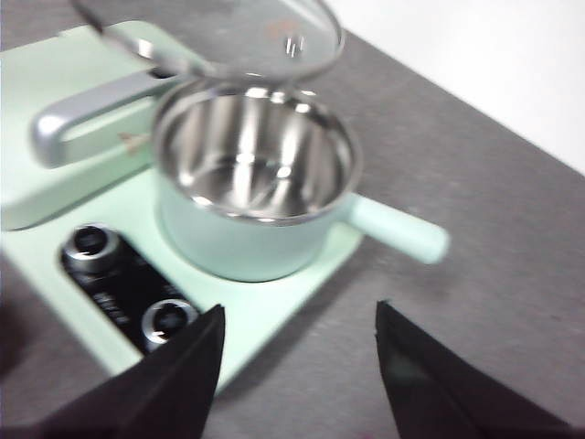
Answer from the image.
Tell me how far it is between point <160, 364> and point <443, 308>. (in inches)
15.2 inches
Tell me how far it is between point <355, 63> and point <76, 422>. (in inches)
27.0 inches
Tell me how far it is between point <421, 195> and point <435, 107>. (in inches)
8.0 inches
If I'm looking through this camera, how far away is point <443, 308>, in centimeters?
42.5 centimeters
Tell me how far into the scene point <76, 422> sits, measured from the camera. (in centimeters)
6.8 centimeters
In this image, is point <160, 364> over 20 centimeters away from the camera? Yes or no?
no
